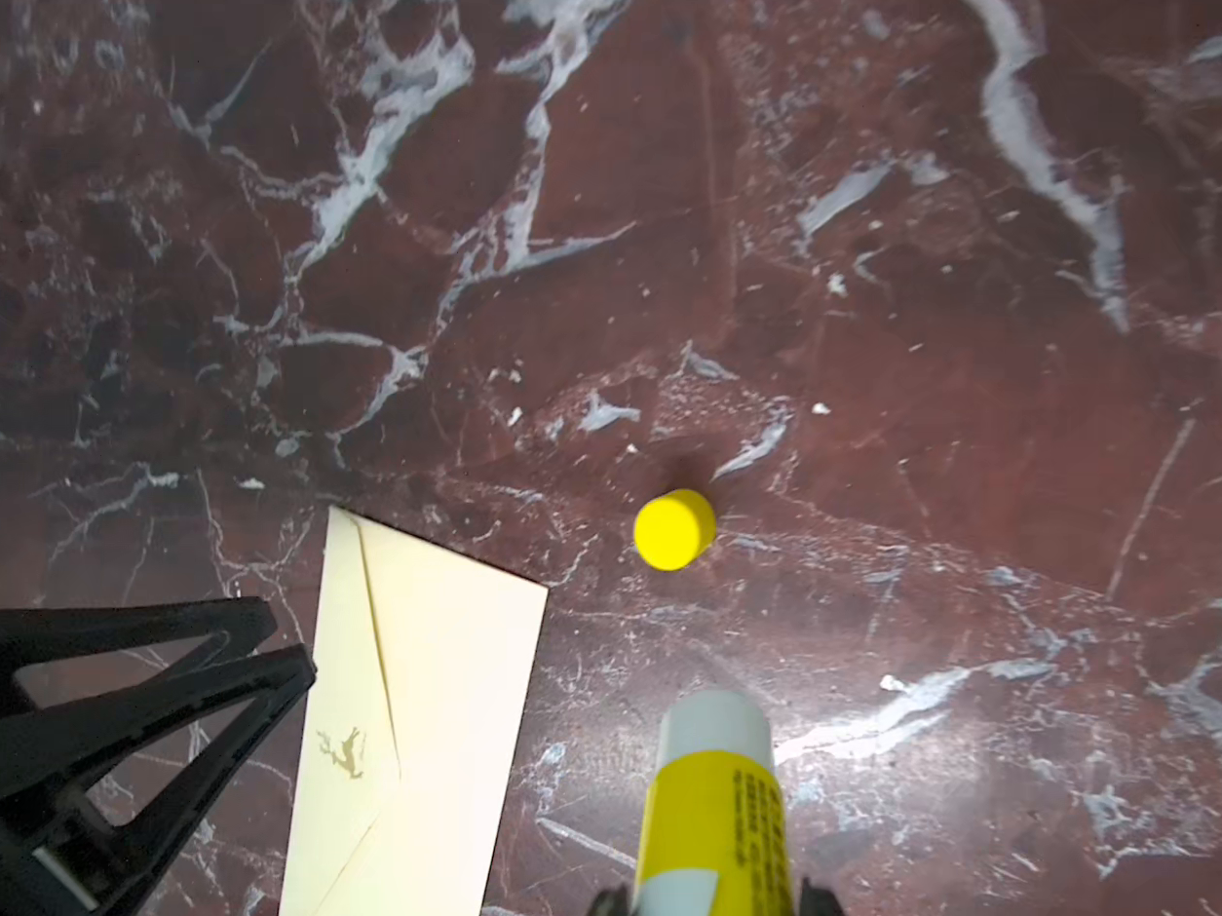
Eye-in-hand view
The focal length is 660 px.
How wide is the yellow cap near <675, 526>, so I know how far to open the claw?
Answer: approx. 3.0 cm
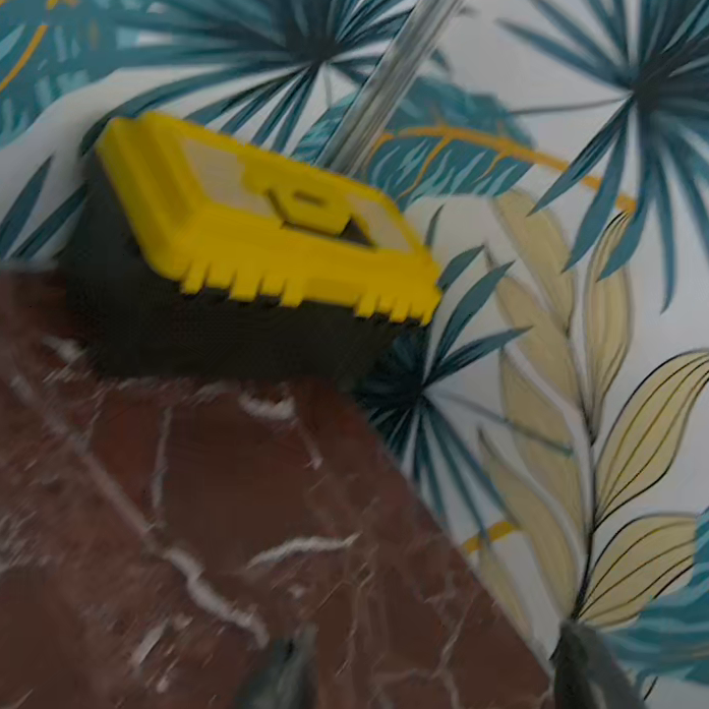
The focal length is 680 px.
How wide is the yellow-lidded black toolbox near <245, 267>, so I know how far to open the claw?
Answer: approx. 21.5 cm
